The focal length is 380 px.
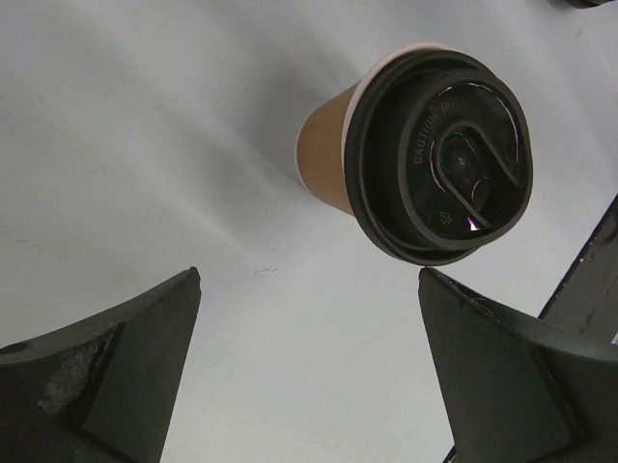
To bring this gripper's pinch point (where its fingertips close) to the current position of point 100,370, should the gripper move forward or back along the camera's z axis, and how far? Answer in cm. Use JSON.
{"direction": "back", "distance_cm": 6.8}

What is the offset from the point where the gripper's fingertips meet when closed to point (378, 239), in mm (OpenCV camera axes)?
(29, -16, 4)

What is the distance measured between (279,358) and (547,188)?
0.923 feet

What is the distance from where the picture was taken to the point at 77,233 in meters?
0.193

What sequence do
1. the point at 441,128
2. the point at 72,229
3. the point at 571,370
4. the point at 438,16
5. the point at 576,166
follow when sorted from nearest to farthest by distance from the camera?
the point at 571,370 < the point at 441,128 < the point at 72,229 < the point at 438,16 < the point at 576,166

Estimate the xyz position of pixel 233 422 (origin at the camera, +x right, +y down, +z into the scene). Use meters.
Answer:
(-0.052, 0.123, 0.246)

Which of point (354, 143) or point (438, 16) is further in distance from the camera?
point (438, 16)

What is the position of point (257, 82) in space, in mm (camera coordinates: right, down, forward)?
(-32, -89, 219)

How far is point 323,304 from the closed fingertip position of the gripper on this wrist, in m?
0.115

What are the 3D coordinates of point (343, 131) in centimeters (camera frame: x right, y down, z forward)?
(1.2, -4.1, 15.2)

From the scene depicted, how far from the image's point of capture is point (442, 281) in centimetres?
12.9

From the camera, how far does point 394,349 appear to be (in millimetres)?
293

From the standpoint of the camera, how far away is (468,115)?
0.149 m

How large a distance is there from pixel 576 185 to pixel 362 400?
0.285m

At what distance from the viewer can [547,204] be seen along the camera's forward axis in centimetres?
34.3

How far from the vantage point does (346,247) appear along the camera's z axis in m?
0.261

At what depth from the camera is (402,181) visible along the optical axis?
0.453ft

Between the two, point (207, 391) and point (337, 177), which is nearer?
point (337, 177)

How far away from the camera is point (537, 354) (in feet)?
0.239

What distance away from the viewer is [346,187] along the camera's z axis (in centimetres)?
15.3

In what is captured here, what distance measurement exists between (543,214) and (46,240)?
1.243 ft

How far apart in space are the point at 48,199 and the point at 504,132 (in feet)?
0.707

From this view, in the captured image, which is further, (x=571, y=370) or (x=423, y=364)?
(x=423, y=364)

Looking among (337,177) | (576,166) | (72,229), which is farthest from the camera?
(576,166)

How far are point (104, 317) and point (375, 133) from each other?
0.107m

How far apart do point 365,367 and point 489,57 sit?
25.6 centimetres

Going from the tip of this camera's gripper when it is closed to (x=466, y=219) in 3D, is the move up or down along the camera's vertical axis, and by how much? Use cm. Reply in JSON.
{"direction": "up", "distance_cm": 2.4}
